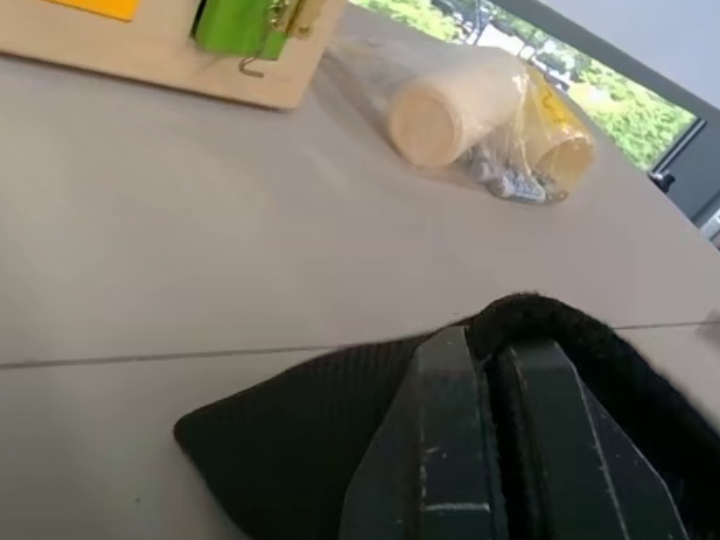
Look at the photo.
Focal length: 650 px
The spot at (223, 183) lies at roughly 29.4 cm from the camera.
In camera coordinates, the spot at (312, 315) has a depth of 25.9 cm.
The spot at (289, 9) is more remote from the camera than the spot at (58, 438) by 14.1 cm.
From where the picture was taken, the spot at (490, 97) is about 41.0 cm away.
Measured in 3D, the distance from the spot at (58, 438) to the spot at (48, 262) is 6.6 cm.
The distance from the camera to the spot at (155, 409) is 19.5 cm.
